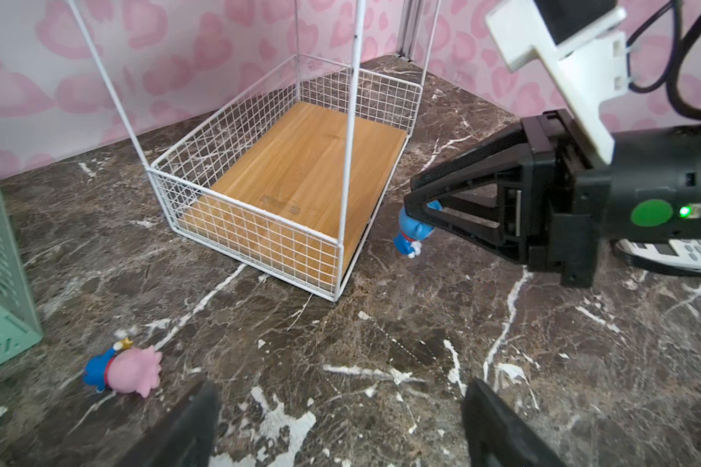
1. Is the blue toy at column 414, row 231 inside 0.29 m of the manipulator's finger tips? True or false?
True
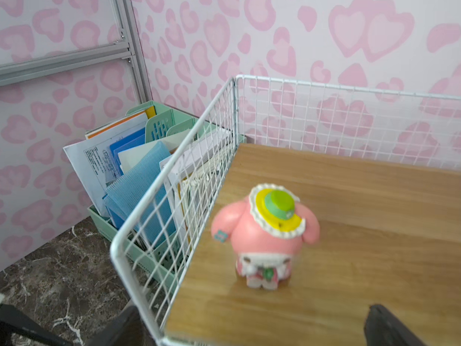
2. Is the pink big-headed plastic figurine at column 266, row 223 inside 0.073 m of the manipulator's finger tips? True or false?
True
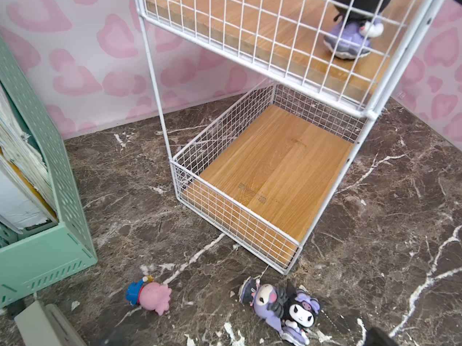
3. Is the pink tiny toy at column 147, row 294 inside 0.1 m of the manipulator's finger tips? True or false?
False
